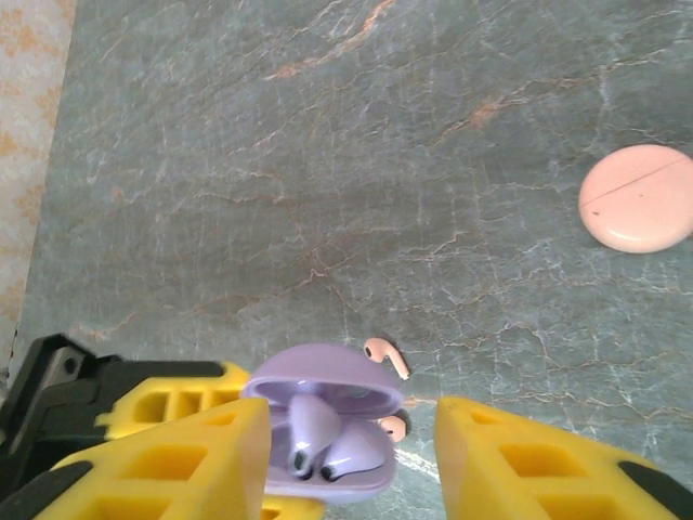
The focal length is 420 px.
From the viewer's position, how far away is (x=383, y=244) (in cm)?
27.5

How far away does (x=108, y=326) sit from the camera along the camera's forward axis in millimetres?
432

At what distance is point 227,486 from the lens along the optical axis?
0.064 meters

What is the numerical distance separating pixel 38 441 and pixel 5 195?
1.974 ft

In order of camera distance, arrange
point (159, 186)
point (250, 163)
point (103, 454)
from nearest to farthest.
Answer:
point (103, 454) < point (250, 163) < point (159, 186)

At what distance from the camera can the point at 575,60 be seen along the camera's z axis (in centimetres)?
22.5

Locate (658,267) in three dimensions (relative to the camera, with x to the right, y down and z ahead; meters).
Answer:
(0.146, 0.005, 0.198)

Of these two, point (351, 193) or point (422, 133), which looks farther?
point (351, 193)

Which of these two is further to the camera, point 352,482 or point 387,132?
point 387,132

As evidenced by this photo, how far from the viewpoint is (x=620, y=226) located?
191 mm

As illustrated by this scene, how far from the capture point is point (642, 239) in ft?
0.615

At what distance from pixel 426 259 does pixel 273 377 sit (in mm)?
160

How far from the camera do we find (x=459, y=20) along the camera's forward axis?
0.857 feet

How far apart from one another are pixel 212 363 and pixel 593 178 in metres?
0.187

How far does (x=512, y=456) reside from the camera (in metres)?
0.069

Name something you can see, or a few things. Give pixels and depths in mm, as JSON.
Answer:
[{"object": "pink charging case", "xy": [639, 200], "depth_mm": 187}, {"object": "grey stone-patterned table", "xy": [325, 130], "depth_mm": 308}]

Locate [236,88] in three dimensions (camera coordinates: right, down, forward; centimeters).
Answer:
(-9.8, -14.4, 36.1)

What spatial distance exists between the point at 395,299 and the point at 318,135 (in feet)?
0.439
